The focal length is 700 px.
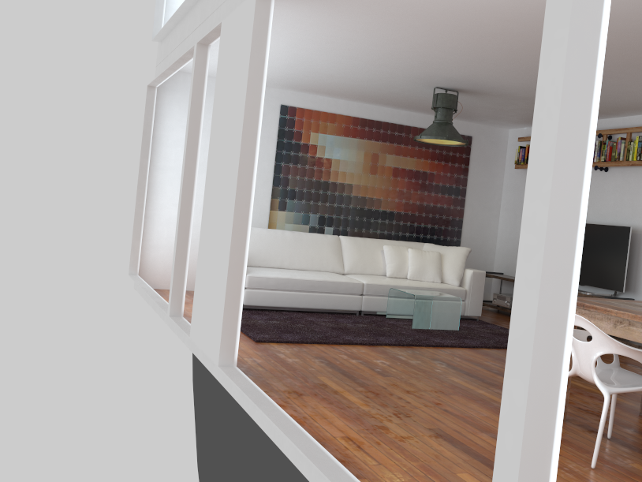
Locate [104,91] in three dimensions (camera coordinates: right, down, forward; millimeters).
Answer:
(-2798, -1928, 9047)

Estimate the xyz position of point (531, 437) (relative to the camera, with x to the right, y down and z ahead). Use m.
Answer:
(0.46, 0.43, 1.53)

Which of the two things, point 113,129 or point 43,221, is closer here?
point 43,221

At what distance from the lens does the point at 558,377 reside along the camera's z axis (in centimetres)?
155

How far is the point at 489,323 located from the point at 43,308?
17.2ft

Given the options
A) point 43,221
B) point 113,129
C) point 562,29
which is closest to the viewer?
point 562,29

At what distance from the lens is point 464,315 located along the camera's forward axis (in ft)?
26.2

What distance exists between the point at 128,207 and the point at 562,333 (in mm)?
8398

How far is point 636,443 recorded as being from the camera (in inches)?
152

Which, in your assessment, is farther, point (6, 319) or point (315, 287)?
point (6, 319)

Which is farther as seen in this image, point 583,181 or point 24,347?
point 24,347

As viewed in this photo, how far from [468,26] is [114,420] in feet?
19.9

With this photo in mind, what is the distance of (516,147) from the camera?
31.4 ft

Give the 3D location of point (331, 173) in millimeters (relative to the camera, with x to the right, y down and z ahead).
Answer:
(134, -842, 8764)

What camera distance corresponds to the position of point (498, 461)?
62.9 inches

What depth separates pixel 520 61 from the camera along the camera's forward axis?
5796mm

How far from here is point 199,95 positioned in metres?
5.32

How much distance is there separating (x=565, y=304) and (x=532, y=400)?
0.22 m

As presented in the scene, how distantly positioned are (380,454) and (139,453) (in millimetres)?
5736

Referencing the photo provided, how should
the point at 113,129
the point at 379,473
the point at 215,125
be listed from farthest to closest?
the point at 113,129 → the point at 215,125 → the point at 379,473

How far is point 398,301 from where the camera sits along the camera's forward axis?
297 inches

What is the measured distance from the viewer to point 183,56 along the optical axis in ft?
19.2

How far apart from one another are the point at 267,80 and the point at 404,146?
7.11ft
